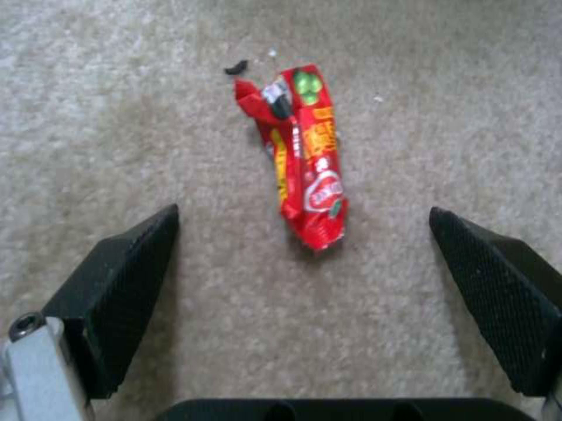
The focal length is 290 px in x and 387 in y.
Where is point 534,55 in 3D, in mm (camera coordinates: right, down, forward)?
(177, -82, 197)

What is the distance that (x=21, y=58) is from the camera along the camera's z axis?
6.02 inches

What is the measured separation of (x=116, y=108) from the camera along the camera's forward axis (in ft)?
0.50

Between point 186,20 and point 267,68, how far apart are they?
0.179 ft

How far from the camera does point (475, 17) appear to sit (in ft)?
0.66

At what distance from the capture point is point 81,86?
0.499 ft

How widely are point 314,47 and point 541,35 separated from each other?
17.1cm

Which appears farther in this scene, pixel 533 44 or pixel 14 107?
pixel 533 44

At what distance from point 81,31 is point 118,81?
1.34 inches

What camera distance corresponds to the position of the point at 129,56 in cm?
16.0

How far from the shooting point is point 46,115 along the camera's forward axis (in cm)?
14.6

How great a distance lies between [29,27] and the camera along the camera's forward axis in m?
0.16

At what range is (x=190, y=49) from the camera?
0.542ft

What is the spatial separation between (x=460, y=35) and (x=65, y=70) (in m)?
0.25

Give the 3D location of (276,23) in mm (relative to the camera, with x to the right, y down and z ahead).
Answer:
(-3, -89, 178)

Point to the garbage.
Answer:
(307, 158)
